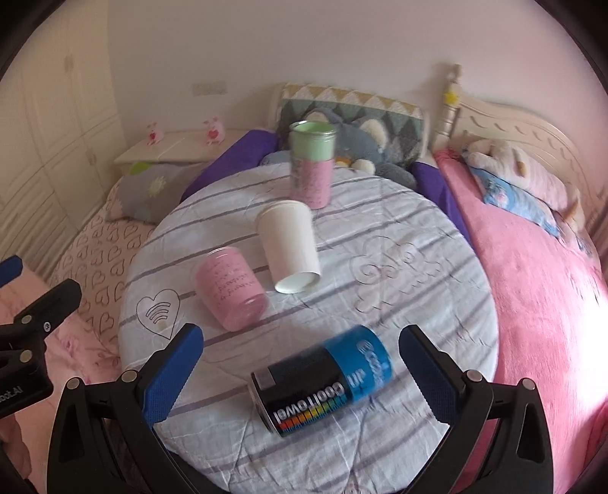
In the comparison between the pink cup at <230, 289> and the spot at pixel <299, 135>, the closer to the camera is the pink cup at <230, 289>.
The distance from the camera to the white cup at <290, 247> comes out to 25.4cm.
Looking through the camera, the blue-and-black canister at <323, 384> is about 15.8cm away.
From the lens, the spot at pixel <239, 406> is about 18.9cm away.
